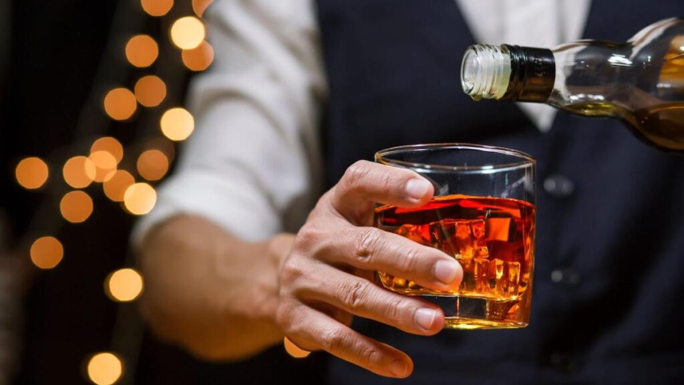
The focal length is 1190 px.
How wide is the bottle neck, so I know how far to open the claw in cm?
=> 2.9 centimetres
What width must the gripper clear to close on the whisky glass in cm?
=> 8.6 centimetres
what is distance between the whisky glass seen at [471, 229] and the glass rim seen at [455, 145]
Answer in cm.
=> 4.4 centimetres
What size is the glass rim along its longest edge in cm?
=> 8.2 centimetres
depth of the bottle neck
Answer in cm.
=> 63.0 centimetres
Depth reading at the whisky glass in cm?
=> 59.3 centimetres
